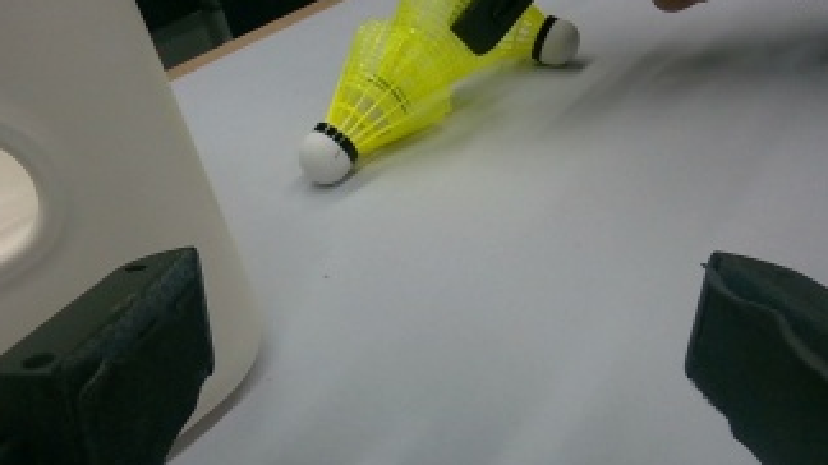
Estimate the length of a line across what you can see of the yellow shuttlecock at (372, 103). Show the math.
Actual size ~ 4.7 cm
Edges: (338, 87), (420, 127)
Size in pixels = sqrt((420 - 338)**2 + (127 - 87)**2) = 91 px
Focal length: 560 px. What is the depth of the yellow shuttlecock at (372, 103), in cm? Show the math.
Distance from the camera = focal length * actual size / size in pixels = 560 * 4.7 / 91 = 28.9 cm
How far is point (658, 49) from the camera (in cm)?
35.2
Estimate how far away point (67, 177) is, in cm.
12.3
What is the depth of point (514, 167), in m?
0.27
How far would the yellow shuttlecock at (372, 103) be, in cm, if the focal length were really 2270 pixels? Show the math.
Distance from the camera = focal length * actual size / size in pixels = 2270 * 4.7 / 91 = 117.2 cm
